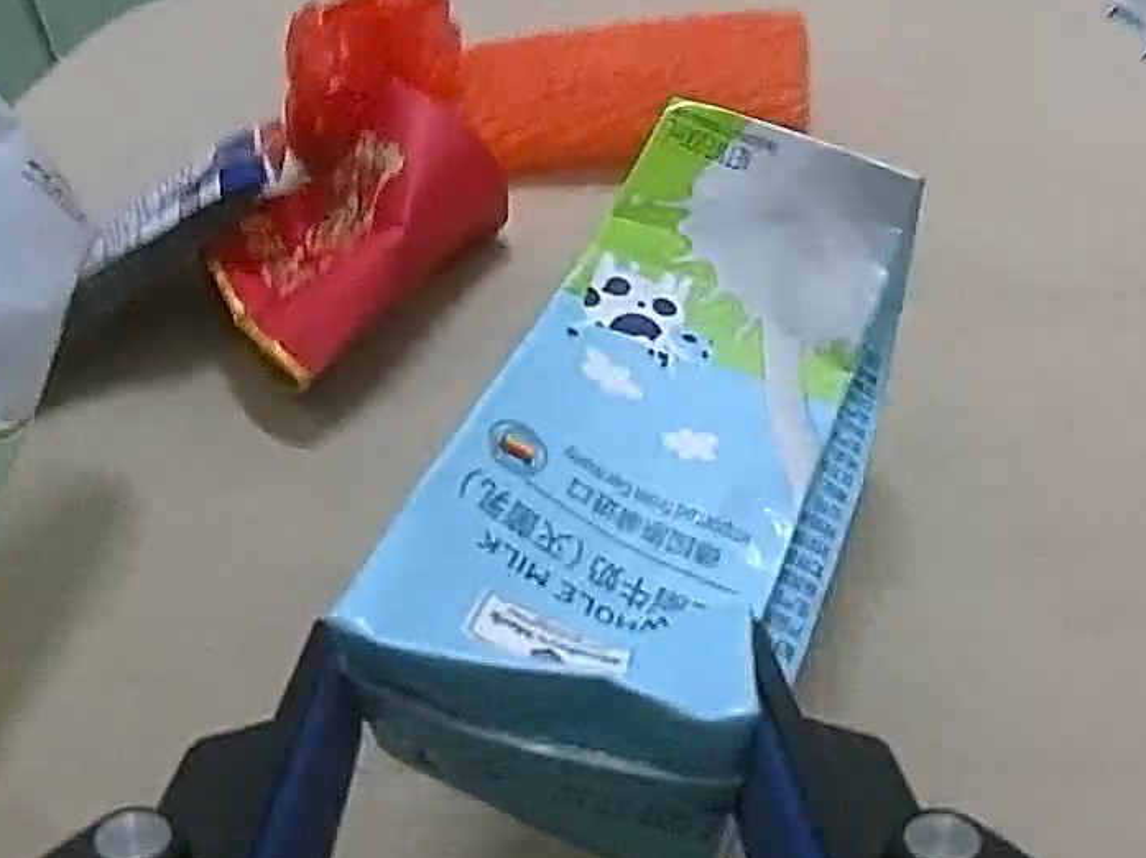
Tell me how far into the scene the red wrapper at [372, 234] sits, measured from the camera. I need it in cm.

24.4cm

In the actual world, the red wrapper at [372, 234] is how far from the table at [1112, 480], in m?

0.181m

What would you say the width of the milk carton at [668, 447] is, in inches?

2.1in

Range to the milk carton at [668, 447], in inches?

5.1in

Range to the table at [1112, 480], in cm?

18.6cm

